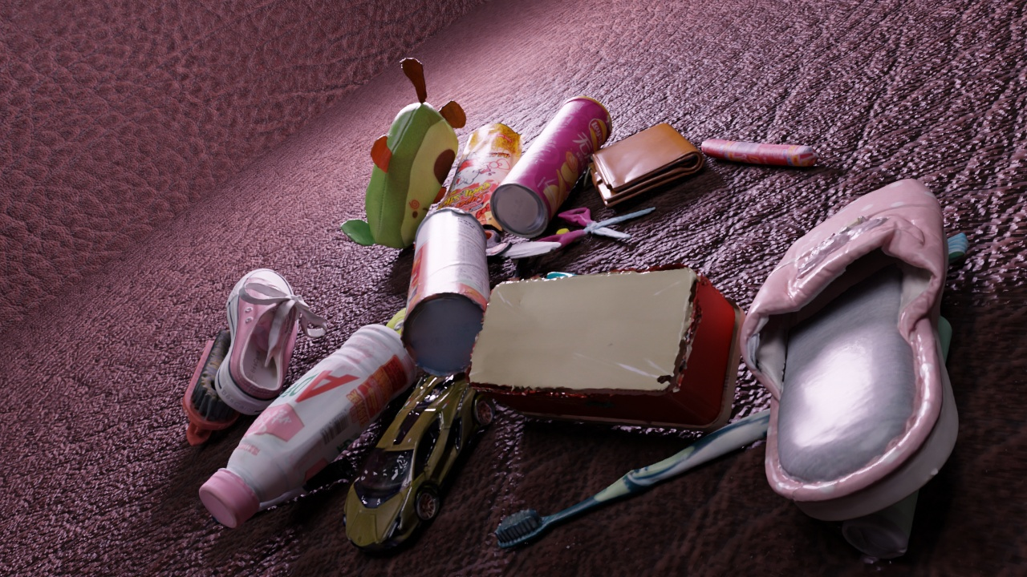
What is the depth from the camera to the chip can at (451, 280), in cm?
62.8
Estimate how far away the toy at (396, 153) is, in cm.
96.9
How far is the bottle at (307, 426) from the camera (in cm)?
58.6
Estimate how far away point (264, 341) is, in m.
0.777
